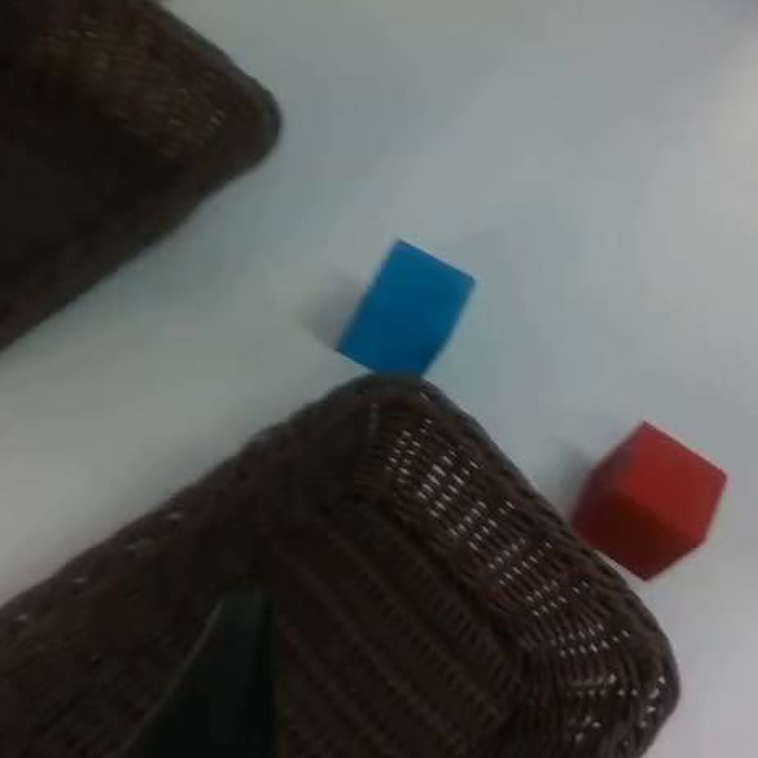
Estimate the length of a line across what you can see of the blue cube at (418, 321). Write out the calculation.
Real size ≈ 4.8 cm
Edges: (365, 293), (449, 337)
Size in pixels = √((449 - 365)² + (337 - 293)²) = 95 px
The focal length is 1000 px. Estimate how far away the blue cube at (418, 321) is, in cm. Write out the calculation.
Depth = focal length × real size / size in pixels = 1000 × 4.8 / 95 = 50.5 cm
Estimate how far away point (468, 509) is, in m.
0.455
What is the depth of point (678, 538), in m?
0.481
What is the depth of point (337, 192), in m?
0.616
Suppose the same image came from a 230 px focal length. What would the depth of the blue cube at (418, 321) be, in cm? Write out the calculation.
Depth = focal length × real size / size in pixels = 230 × 4.8 / 95 = 11.6 cm
